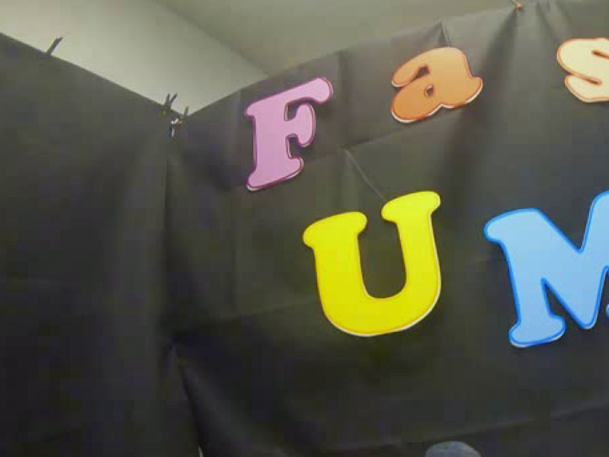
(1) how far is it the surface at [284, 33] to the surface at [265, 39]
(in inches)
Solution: 5.4
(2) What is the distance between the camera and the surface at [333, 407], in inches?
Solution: 36.4
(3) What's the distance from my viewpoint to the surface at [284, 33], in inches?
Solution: 104.8
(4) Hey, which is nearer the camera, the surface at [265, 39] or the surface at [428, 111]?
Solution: surface at [428, 111]
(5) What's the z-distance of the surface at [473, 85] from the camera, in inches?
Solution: 38.2
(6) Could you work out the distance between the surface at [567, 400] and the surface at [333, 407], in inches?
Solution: 20.5
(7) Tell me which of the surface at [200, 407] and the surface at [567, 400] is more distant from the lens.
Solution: surface at [200, 407]
